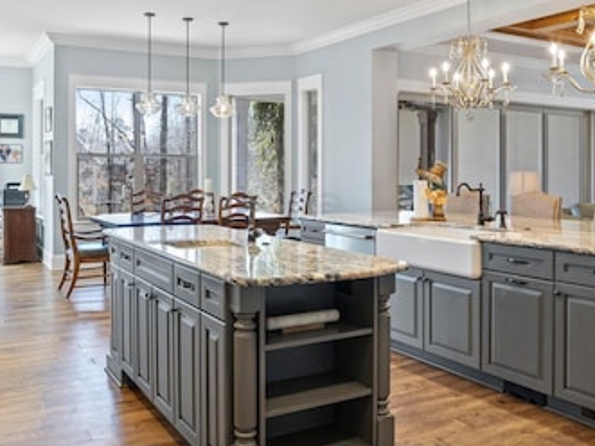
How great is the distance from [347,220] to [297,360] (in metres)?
2.31

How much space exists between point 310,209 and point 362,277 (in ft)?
17.1

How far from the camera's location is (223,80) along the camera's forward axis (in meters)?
8.04

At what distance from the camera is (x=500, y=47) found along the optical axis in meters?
7.47

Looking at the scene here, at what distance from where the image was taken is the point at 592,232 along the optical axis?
361 cm

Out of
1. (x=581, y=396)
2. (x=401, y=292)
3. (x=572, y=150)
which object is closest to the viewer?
(x=581, y=396)

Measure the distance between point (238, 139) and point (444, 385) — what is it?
5162mm

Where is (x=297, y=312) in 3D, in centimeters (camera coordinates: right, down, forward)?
(0, 37, 263)

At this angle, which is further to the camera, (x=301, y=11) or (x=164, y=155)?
(x=164, y=155)

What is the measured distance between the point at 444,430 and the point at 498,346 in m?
0.64

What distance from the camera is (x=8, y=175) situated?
8.78 m

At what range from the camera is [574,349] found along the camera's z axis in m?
3.17

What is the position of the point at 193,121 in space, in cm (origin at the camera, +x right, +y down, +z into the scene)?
(-142, -138, 825)

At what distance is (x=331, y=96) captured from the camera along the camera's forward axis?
7186 mm

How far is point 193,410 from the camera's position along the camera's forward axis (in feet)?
8.53

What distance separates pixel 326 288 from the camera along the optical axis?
107 inches

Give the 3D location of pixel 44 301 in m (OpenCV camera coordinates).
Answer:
(-2.40, 0.73, 5.79)

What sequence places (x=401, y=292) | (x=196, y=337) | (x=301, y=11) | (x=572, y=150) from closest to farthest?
(x=196, y=337) → (x=401, y=292) → (x=301, y=11) → (x=572, y=150)

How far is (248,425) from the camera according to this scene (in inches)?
91.3

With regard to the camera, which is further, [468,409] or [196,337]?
[468,409]

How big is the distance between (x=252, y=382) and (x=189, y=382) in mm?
409

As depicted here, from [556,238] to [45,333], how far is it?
3629 millimetres
